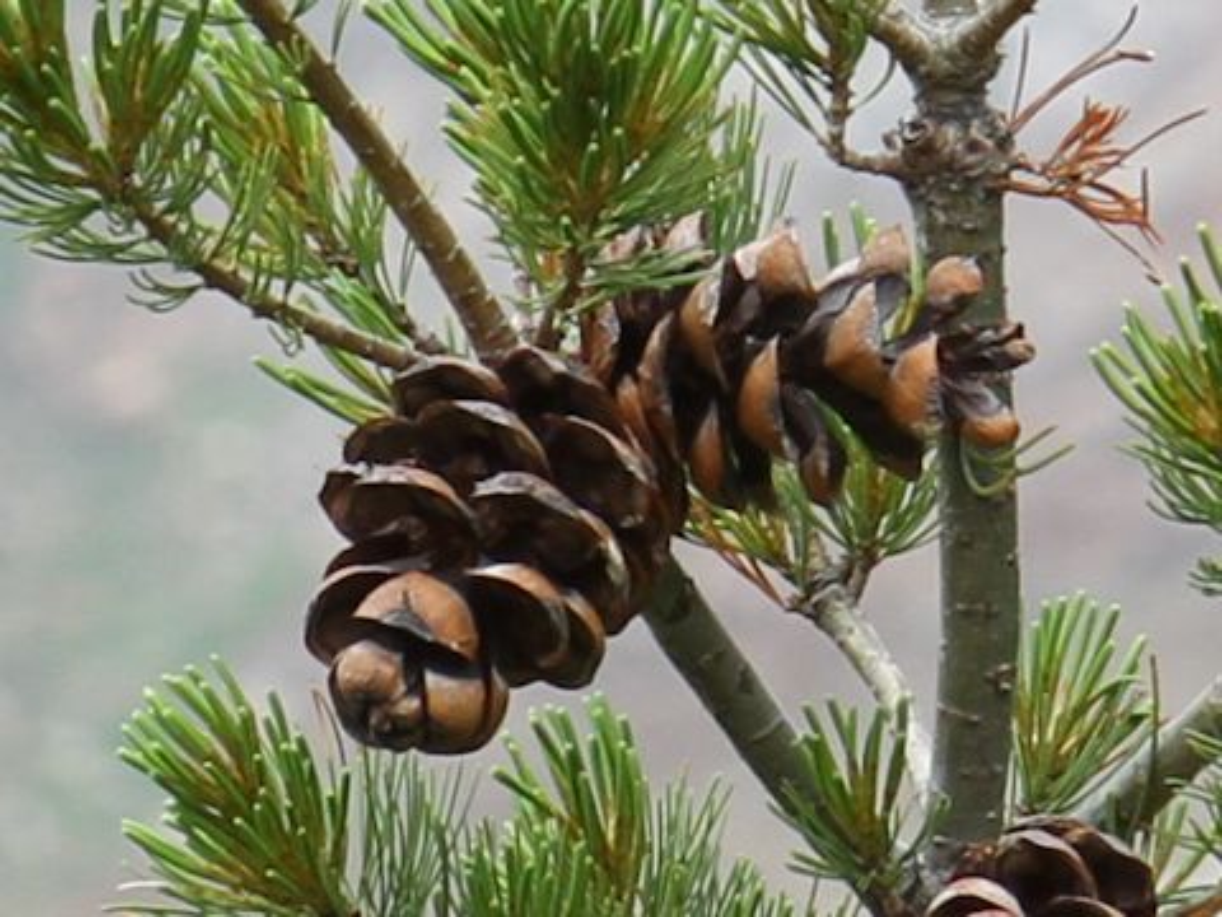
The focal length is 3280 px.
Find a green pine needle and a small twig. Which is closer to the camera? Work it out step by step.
Green pine needle: pixel (1075, 704), depth ≈ 70.7 cm
Small twig: pixel (263, 299), depth ≈ 57.8 cm
Depths: 57.8 < 70.7
Closer to the camera: small twig
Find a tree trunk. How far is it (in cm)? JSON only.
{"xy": [971, 523], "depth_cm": 59.4}
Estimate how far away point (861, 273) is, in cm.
57.5
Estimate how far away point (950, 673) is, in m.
0.61
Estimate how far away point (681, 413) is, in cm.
57.6
